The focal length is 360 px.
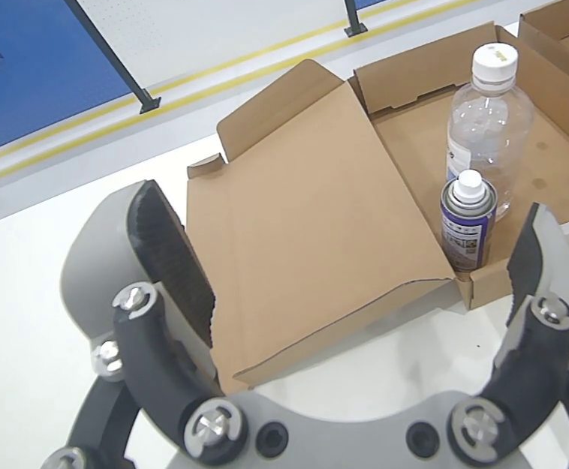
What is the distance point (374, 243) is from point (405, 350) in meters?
0.10

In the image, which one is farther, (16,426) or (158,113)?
(158,113)

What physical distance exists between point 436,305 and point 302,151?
0.23 metres

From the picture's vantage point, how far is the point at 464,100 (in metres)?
0.25

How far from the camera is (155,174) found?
1.925 ft

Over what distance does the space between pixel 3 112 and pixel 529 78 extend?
3.05m

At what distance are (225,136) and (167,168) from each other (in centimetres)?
13.1

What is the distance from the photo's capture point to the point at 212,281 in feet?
1.40

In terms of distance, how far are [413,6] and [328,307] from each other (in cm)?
251.4

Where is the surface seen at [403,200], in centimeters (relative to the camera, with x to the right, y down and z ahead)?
(10.9, -3.0, 32.1)

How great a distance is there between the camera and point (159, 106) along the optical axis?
7.858 ft

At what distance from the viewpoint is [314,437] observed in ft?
0.21

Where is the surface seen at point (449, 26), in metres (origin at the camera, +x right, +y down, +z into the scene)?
(0.974, -1.242, 1.885)

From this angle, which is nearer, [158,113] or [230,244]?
[230,244]

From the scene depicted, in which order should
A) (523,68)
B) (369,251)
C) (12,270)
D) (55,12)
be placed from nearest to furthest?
(369,251)
(523,68)
(12,270)
(55,12)

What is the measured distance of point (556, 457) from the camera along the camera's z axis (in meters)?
0.24

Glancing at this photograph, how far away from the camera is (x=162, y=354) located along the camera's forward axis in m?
0.09

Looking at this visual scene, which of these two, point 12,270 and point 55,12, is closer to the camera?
point 12,270

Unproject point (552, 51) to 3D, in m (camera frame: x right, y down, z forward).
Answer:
(0.330, -0.225, 0.368)

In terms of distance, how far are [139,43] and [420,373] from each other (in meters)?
2.51

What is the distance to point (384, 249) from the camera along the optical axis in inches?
12.29

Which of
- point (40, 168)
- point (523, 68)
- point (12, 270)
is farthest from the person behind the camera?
point (40, 168)

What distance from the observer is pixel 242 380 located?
1.041ft
